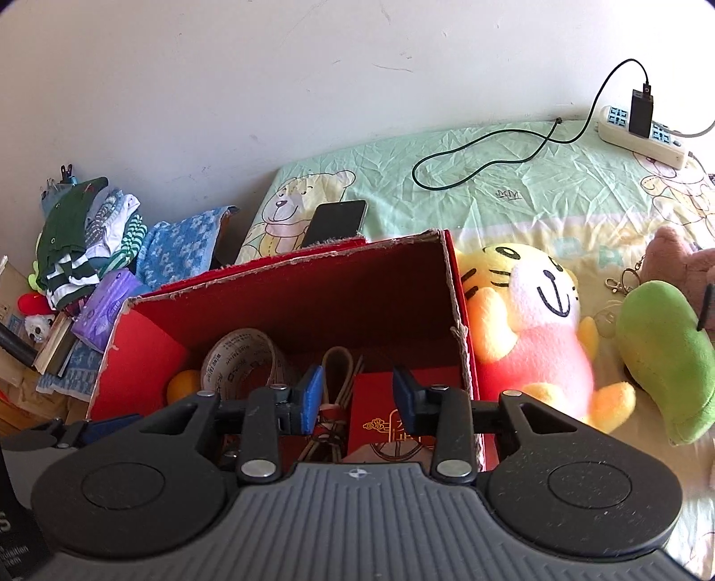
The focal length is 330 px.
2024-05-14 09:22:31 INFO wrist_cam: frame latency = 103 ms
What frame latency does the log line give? 103 ms
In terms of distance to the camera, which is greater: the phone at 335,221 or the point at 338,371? phone
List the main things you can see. Red box, plush toys, phone, power strip, black cable, tape roll, clothes, gripper
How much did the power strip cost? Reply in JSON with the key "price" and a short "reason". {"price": null, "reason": "The photo doesn't show what it cost, so I can't tell."}
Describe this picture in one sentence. A black gripper reaches toward an open red box of assorted items on a bed, with plush toys to the right and a pile of folded clothes to the left.
